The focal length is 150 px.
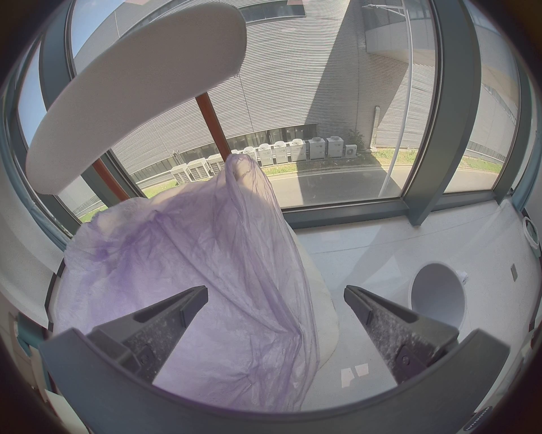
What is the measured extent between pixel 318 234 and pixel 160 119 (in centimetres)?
80.7

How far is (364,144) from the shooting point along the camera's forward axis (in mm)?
470

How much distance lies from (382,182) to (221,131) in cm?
71.5

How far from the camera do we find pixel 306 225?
692mm

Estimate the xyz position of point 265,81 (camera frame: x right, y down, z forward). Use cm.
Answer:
(-1.7, -39.6, 33.2)

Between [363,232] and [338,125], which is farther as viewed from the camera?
[363,232]

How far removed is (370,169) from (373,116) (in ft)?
0.765

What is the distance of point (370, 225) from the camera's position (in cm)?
64.5

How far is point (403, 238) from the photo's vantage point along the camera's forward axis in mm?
557

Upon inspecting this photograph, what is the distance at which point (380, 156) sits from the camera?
49.7cm

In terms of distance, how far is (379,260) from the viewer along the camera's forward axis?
52.8 cm

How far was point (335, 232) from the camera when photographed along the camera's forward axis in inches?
26.09

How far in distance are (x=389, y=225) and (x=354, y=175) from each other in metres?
0.324

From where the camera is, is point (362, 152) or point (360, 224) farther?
point (360, 224)

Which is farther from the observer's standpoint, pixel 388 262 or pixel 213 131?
pixel 388 262

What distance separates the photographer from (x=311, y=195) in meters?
0.669

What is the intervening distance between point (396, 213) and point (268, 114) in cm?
76.1

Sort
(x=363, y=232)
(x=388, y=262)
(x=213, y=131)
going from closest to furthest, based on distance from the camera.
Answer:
(x=213, y=131) < (x=388, y=262) < (x=363, y=232)

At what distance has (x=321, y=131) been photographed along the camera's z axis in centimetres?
44.7

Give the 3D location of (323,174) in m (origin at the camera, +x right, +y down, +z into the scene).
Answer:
(0.218, -0.179, 0.581)

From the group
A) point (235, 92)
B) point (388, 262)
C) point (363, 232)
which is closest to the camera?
point (235, 92)

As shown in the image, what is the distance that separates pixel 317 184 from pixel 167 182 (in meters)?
0.692

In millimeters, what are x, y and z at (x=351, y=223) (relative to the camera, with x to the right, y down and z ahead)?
(395, 29, 674)
